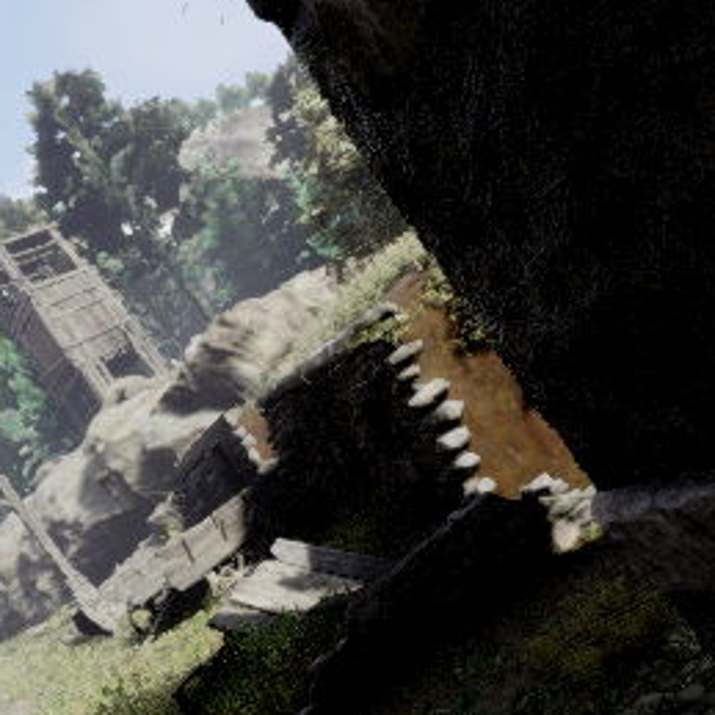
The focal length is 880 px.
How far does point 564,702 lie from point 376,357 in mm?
4887

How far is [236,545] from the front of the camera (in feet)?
55.3

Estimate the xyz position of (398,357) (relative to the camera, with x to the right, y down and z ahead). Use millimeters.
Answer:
(453, 54, 9066)

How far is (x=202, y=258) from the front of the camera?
212 feet

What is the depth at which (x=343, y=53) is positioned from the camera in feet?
8.10

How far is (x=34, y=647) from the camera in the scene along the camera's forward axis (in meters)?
24.7

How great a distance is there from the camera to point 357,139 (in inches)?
106

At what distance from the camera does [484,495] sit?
8.34 meters

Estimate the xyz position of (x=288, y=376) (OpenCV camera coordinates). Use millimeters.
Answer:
(-1055, 400, 14318)

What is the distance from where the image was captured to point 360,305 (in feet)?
35.4

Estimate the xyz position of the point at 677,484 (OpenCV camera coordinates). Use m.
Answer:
(0.85, 0.34, 2.26)

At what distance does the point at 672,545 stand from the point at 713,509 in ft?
0.87

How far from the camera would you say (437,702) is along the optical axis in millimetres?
6841

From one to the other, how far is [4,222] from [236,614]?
145ft

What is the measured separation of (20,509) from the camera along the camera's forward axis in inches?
1018
